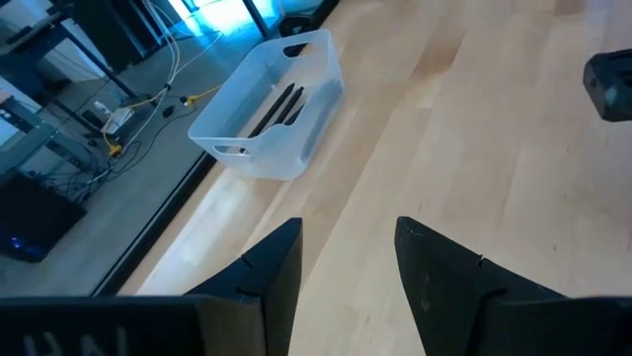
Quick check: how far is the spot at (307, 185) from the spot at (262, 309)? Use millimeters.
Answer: 308
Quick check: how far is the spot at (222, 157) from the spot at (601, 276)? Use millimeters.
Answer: 371
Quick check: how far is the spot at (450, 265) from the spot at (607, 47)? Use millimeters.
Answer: 387
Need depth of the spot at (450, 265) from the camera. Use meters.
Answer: 0.070
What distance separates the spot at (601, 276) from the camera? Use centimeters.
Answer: 20.6
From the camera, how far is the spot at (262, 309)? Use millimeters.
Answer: 61
